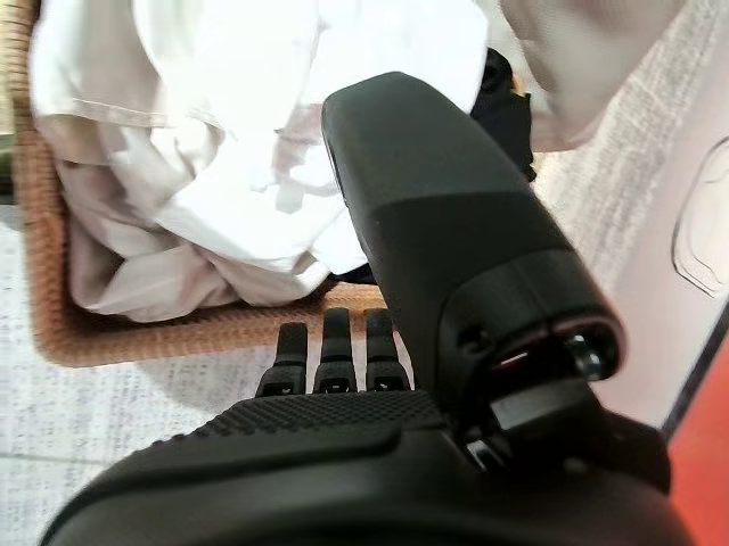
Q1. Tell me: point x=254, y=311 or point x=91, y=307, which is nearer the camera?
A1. Point x=91, y=307.

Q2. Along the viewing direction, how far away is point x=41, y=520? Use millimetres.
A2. 475 mm.

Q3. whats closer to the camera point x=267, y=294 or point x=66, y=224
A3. Point x=66, y=224.

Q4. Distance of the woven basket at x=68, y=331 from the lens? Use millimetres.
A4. 272 mm.

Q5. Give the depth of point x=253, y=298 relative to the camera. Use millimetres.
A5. 351 mm.

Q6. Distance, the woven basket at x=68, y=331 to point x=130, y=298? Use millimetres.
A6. 49 mm.

